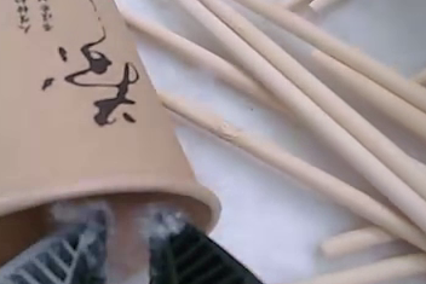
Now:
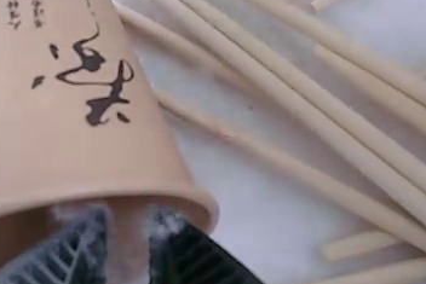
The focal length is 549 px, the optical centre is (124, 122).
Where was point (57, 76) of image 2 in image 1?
[66, 78]
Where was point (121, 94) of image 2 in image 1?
[127, 95]
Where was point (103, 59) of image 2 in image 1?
[109, 62]
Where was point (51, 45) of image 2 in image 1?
[60, 48]
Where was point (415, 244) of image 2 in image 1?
[409, 241]
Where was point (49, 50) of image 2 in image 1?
[57, 53]
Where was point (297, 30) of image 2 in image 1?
[295, 34]
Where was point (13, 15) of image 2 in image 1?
[23, 19]
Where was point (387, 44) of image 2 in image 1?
[383, 47]
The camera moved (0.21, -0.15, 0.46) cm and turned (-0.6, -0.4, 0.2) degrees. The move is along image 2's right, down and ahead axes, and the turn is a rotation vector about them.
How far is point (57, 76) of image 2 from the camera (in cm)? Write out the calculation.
Match in image 1: (66, 78)
Lens distortion: small
Corrected for the turn = (66, 78) rotated by (0.6, 0.4, -0.2) degrees = (70, 72)
Parallax in x = 70 - 57 = 13 px
Pixels from centre = 70 - 124 = -54 px
Depth = (focal length · move right - pixels from centre · move ahead) / parallax = (549 · 0.21 - (-54) · 0.46) / 13 = (115.29 - (-24.84)) / 13 = 140.13 / 13 = 10.8 cm
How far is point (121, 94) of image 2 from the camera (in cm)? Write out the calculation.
Match in image 1: (127, 95)
Lens distortion: small
Corrected for the turn = (127, 95) rotated by (0.6, 0.4, -0.2) degrees = (131, 89)
Parallax in x = 131 - 121 = 10 px
Pixels from centre = 131 - 124 = 7 px
Depth = (focal length · move right - pixels from centre · move ahead) / parallax = (549 · 0.21 - 7 · 0.46) / 10 = (115.29 - 3.22) / 10 = 112.07 / 10 = 11.2 cm
